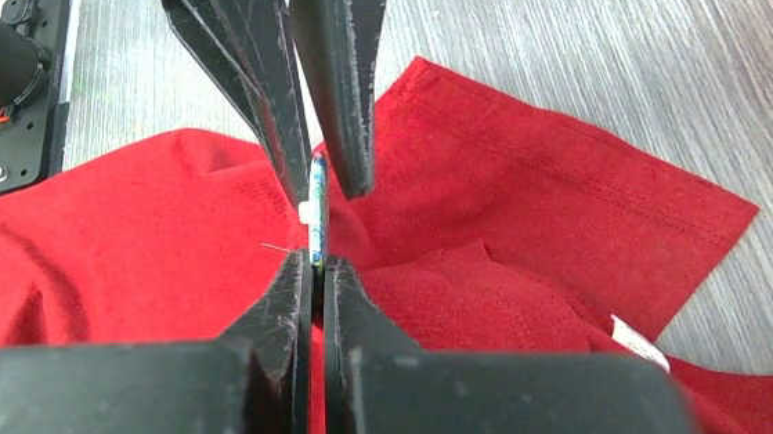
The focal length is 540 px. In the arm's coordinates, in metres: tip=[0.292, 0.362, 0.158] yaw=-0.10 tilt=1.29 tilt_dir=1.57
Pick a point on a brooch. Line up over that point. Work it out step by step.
Brooch: at (320, 212)
Going straight down, the gripper lands at: (322, 269)
Gap right in the picture ~ 0.003 m
Gap up in the picture ~ 0.012 m
Picture right, in the arm's axes = (cos(yaw), sin(yaw)) = (cos(-0.10), sin(-0.10)) = (0.995, -0.100)
Picture up, in the arm's axes = (-sin(yaw), cos(yaw)) = (0.100, 0.995)
Move = gap right * picture right + gap up * picture up = 0.003 * (0.995, -0.100) + 0.012 * (0.100, 0.995) = (0.004, 0.012) m
New position = tip + move = (0.292, 0.362) + (0.004, 0.012) = (0.296, 0.374) m
Distance to move = sqrt(0.004**2 + 0.012**2) = 0.013 m
Lined up before the move (within 0.02 m)? 0.013 < 0.02, so yes
